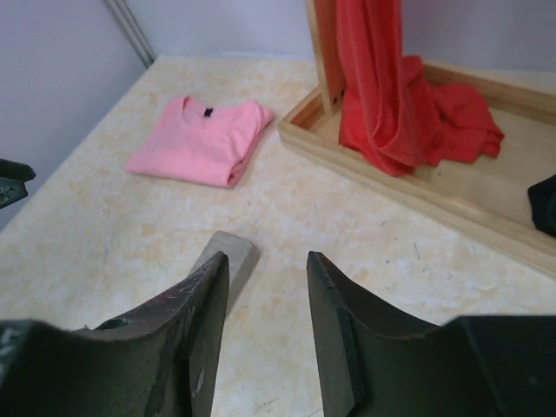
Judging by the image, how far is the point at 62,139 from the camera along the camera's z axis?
0.771 meters

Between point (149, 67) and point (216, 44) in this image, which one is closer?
point (216, 44)

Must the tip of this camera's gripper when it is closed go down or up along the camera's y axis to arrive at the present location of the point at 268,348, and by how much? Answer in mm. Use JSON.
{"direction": "down", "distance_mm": 145}

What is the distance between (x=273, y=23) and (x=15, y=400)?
2.510ft

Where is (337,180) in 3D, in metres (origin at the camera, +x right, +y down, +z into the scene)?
(0.091, -0.047, 0.519)

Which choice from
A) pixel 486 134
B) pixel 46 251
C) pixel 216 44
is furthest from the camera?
pixel 216 44

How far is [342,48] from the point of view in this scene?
440 millimetres

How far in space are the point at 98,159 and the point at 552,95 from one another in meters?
0.788

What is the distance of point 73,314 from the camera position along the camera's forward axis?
507mm

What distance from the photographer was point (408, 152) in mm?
369

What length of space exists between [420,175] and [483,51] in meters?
0.260

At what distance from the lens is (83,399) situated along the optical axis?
0.039 metres

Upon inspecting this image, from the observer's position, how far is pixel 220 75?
0.766 meters

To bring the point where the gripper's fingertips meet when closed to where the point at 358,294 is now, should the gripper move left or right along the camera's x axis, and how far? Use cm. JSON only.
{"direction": "right", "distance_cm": 2.6}

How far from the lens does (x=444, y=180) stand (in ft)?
1.530

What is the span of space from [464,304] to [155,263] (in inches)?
16.56

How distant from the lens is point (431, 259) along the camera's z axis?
416mm

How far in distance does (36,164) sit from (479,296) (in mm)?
860

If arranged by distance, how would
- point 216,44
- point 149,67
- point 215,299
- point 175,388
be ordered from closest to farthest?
point 175,388
point 215,299
point 216,44
point 149,67

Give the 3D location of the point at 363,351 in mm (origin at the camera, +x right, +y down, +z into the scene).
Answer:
(15, 25, 61)

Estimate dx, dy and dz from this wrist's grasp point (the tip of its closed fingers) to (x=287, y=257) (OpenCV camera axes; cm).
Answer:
(1.8, 4.3, 31.9)

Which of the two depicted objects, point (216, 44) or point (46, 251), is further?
point (216, 44)

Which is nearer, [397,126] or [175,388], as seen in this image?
[175,388]

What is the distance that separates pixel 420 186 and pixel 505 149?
0.159 m

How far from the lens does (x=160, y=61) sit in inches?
34.54

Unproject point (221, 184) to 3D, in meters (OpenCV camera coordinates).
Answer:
(-0.092, -0.043, 0.551)

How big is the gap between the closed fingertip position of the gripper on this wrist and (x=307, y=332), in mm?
288
